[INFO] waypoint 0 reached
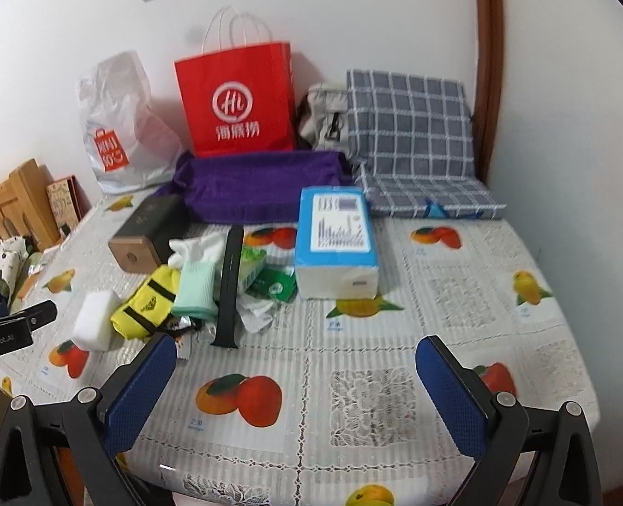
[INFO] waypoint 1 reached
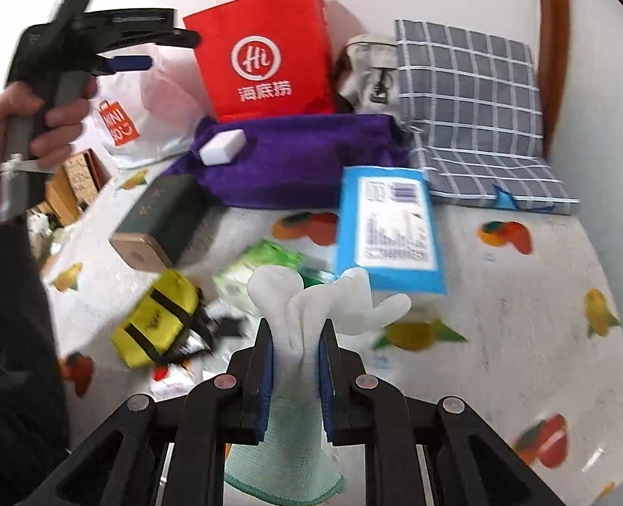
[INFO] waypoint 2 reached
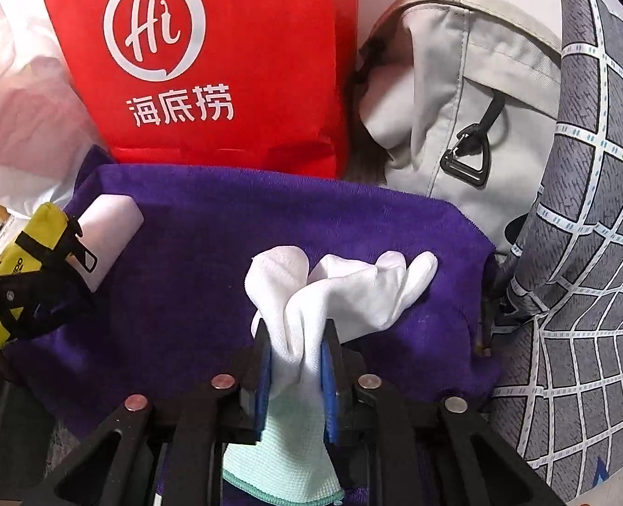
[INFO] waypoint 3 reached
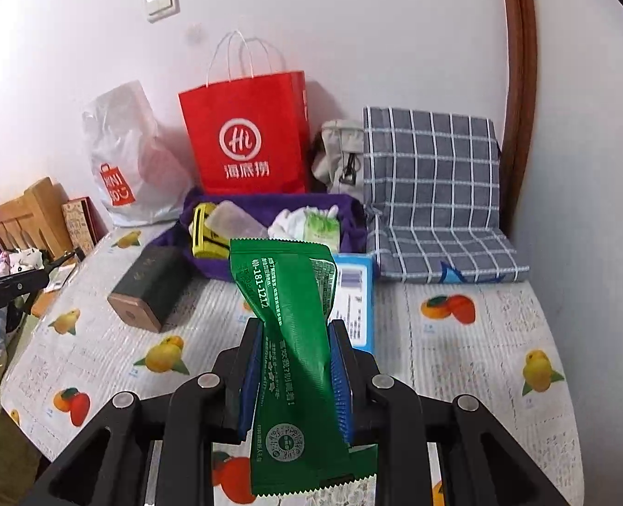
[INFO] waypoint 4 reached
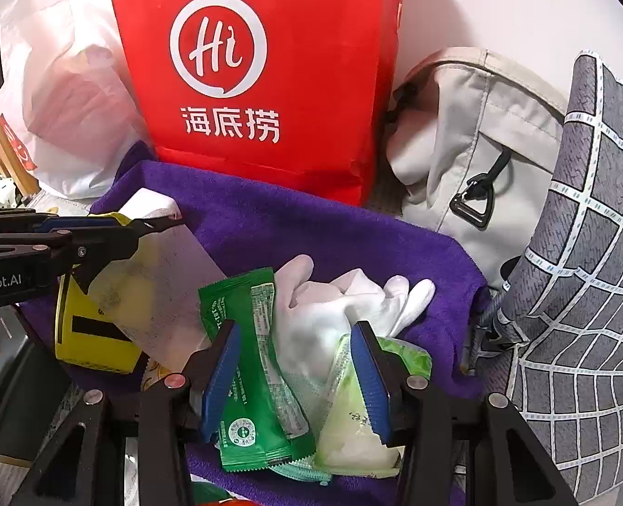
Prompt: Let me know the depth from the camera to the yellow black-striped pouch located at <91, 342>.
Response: 13.5 centimeters

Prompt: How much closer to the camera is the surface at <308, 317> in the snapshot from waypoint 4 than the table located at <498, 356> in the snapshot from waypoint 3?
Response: 13.6 centimeters

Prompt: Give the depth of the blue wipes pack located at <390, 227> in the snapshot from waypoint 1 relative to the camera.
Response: 23.9 centimeters

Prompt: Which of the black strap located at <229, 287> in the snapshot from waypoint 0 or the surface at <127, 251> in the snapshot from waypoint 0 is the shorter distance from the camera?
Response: the black strap located at <229, 287> in the snapshot from waypoint 0

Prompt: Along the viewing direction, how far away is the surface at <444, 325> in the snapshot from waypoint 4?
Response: 16.0 centimeters

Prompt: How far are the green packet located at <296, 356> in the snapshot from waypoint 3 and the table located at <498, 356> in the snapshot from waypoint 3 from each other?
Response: 31.8 centimeters

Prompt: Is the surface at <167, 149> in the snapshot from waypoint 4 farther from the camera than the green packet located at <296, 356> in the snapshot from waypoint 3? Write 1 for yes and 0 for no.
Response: 1

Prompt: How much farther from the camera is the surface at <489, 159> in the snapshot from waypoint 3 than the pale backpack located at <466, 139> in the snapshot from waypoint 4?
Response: 26.0 centimeters

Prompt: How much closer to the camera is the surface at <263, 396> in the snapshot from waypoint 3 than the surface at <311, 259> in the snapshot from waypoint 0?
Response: 19.7 centimeters

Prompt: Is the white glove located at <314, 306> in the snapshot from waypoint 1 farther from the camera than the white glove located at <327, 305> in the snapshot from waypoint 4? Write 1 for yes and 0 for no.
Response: 0

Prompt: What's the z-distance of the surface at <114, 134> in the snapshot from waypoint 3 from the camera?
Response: 42.0 centimeters

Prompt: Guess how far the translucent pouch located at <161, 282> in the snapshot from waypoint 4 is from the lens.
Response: 16.9 centimeters

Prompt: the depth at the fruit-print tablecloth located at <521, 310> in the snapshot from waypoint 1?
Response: 22.6 centimeters

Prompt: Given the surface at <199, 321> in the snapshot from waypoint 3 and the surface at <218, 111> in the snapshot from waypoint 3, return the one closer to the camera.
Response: the surface at <199, 321> in the snapshot from waypoint 3

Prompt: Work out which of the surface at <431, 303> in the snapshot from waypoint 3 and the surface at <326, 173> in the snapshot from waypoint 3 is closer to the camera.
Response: the surface at <431, 303> in the snapshot from waypoint 3

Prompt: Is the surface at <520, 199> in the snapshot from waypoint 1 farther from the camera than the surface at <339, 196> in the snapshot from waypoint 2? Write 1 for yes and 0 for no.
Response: 1

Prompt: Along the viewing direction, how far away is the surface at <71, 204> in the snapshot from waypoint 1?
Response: 75.3 centimeters

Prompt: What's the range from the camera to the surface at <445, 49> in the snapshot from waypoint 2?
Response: 12.0 centimeters

